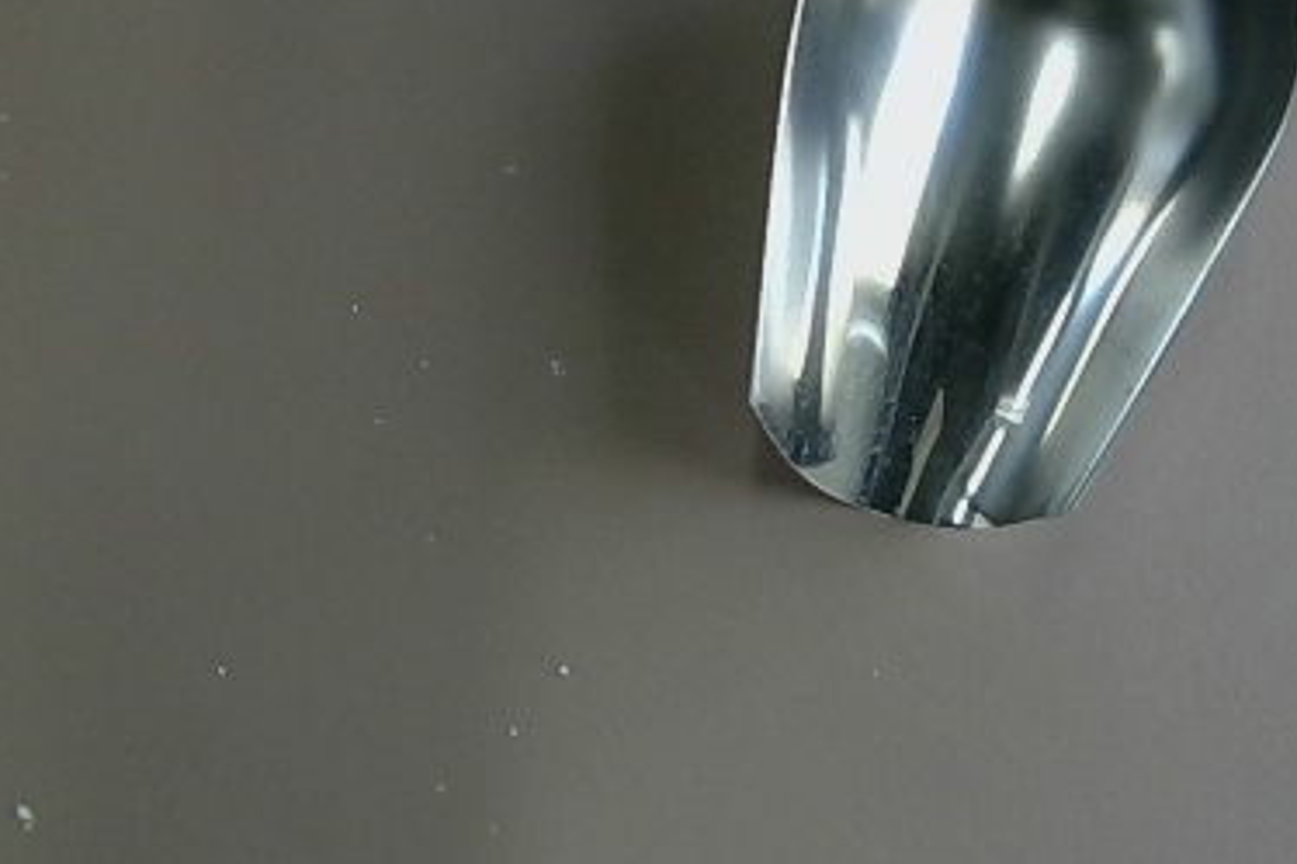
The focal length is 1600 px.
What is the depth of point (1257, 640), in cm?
34.1
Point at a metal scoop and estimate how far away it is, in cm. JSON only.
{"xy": [1045, 46], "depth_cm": 32.9}
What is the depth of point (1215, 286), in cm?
34.4
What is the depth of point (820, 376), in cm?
32.6
